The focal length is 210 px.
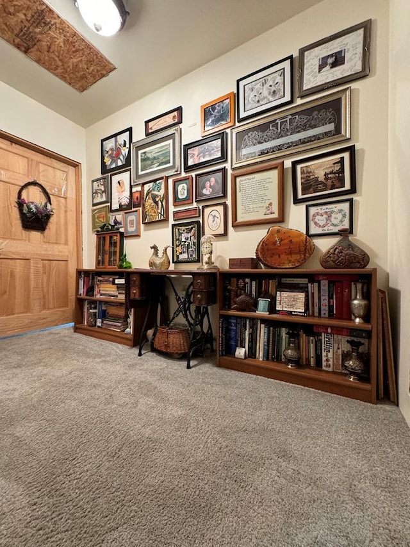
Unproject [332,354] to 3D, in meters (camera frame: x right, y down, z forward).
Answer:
(0.84, 0.53, 1.40)

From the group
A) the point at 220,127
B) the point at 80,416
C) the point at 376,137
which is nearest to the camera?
the point at 80,416

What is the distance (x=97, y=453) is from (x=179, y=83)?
312 cm

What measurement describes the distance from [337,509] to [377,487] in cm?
19

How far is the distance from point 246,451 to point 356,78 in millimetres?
2394

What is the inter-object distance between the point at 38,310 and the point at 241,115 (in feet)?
10.2

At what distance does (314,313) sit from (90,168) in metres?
3.32

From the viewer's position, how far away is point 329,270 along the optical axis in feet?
4.25

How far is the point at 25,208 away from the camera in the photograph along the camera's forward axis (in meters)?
2.46

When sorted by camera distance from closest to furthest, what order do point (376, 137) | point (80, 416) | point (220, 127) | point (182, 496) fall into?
point (182, 496)
point (80, 416)
point (376, 137)
point (220, 127)

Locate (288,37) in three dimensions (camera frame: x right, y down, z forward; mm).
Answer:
(694, -1957, 1765)

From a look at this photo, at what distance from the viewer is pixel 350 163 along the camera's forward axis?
1534 millimetres

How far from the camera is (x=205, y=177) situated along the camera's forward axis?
7.00ft

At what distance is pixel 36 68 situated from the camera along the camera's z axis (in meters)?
2.14

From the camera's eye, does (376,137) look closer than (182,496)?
No

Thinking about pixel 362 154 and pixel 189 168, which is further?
pixel 189 168

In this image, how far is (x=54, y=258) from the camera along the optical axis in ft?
9.07

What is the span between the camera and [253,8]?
167 centimetres

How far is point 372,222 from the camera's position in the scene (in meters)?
1.49

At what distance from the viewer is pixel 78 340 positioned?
7.33ft

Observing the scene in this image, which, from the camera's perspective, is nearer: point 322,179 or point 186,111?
point 322,179

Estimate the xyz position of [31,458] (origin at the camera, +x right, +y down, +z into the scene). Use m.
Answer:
(-0.67, 0.71, 0.81)

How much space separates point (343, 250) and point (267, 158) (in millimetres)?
1027
